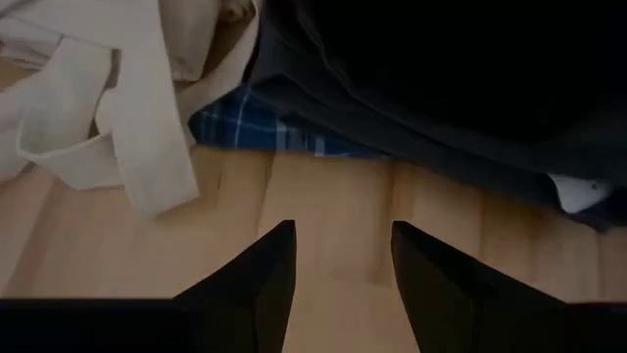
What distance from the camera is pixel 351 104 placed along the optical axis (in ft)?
0.521

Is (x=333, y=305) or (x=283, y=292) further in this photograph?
(x=333, y=305)

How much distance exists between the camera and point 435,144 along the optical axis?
16.5 centimetres

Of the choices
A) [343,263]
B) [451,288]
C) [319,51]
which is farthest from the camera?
[343,263]

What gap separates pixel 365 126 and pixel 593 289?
0.164 meters

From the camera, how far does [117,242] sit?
0.194 meters

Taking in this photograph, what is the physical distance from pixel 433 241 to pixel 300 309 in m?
0.118

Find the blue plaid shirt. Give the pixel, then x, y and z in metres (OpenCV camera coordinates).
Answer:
[260, 132], at (-0.033, -0.028, 0.195)

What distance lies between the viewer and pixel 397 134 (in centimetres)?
16.6

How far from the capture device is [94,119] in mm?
206

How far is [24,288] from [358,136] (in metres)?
0.216

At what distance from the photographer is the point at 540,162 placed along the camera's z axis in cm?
15.0

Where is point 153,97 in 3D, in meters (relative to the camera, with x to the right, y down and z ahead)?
(-0.082, -0.041, 0.161)

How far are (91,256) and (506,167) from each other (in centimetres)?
24.3

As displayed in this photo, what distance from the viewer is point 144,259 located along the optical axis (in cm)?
19.1

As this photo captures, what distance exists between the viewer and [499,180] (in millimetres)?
167

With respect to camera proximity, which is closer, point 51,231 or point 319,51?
point 319,51

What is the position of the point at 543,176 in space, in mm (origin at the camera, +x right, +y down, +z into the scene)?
(119, -1, 164)
